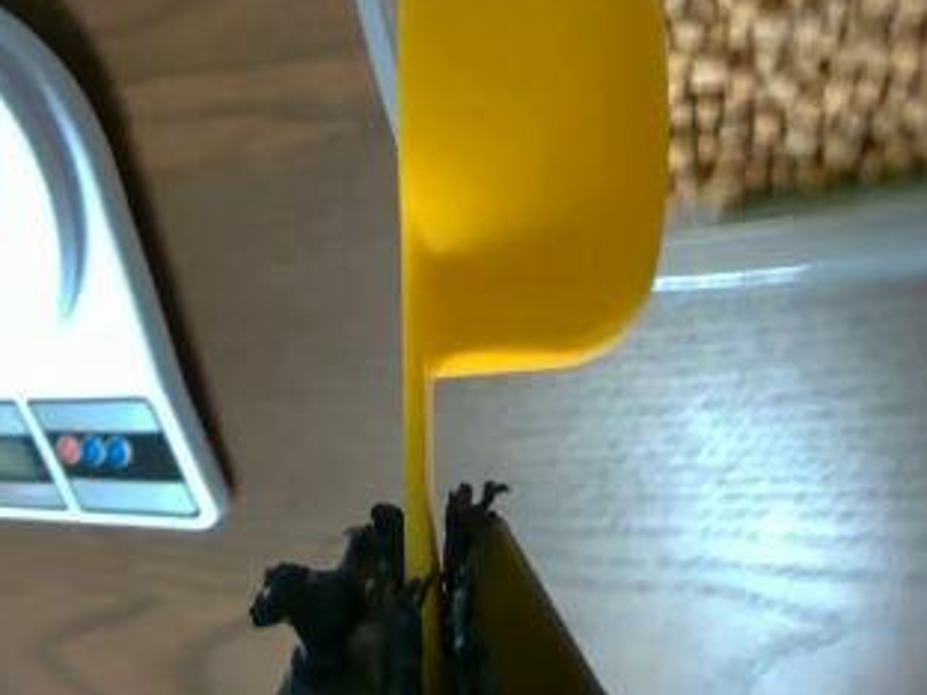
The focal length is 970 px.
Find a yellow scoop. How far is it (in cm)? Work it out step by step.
Pixel: (536, 114)
Edge pixels: (402, 231), (661, 231)
Span in the image = 661 - 402 = 259 px
Actual span ≈ 2.8 cm
Distance from the camera = focal length * actual span / span in the image = 970 * 2.8 / 259 = 10.5 cm
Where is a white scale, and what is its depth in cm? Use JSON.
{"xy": [40, 372], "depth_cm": 37.4}
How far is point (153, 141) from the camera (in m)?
0.341
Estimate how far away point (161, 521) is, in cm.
38.4
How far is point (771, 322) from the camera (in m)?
0.267
